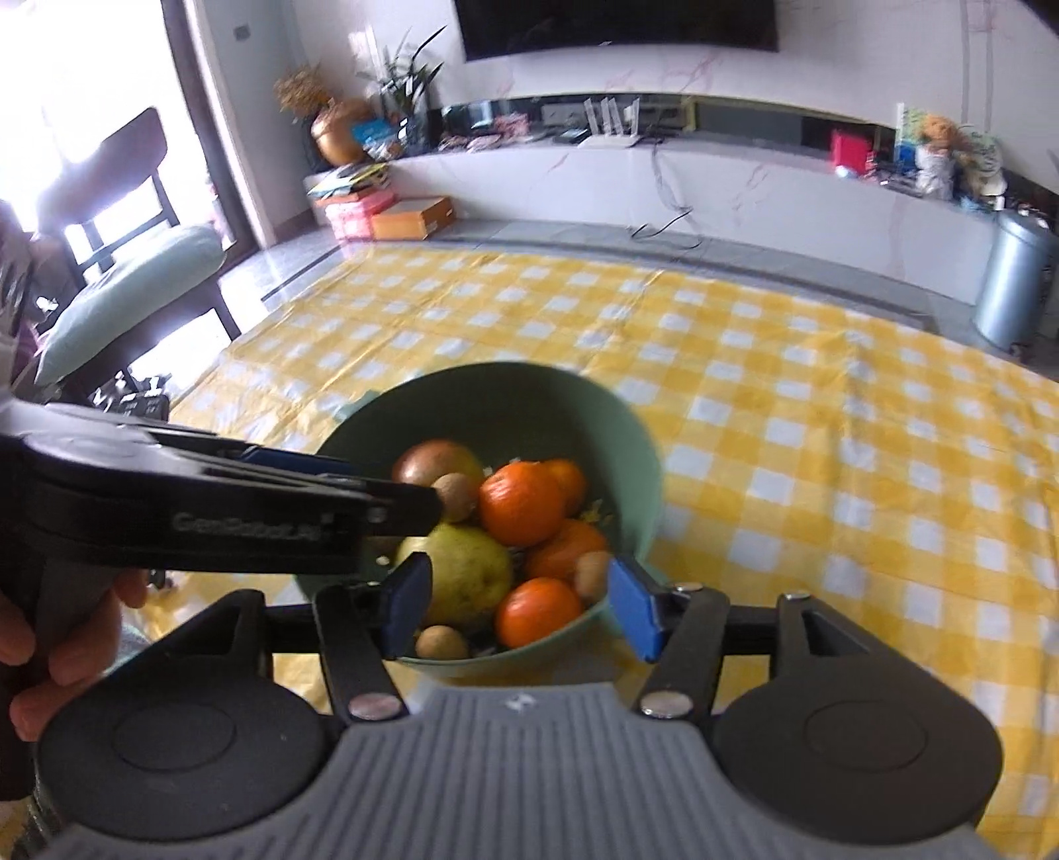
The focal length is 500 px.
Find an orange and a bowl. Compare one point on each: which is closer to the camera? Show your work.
Orange: pixel (538, 607), depth: about 22.0 cm
Bowl: pixel (509, 410), depth: about 31.9 cm
Comparison: 22.0 < 31.9
Answer: orange
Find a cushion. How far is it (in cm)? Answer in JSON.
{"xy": [174, 260], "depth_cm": 71.1}
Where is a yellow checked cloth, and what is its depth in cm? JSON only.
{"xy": [862, 461], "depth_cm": 30.4}
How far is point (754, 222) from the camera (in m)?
1.39
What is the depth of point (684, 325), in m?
0.45
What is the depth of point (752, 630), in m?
0.08
